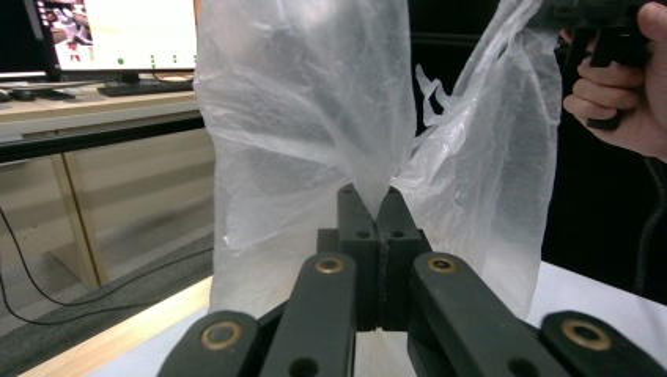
| depth reading for point 631,74 | 28 cm. |
| point 593,99 or point 147,195 in front | Point 593,99. |
| point 593,99–point 96,84 distance | 188 cm. |
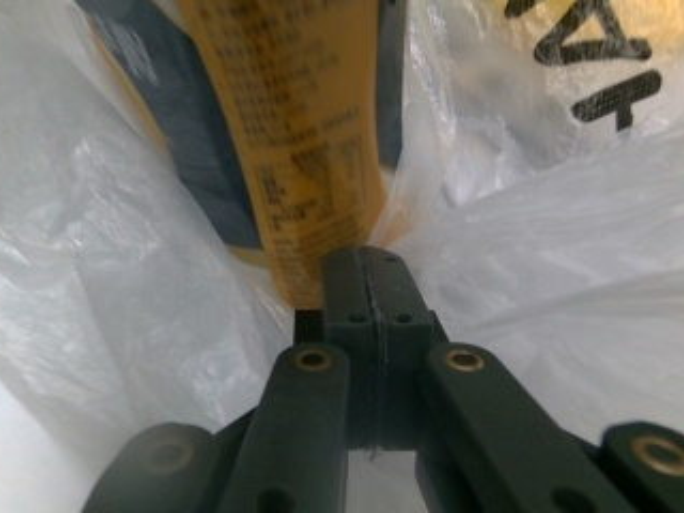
| depth reading for point 18,488 | 11 cm. |
| point 392,325 or point 293,492 in front | Point 293,492. |
| point 293,492–point 328,366 distance | 2 cm. |
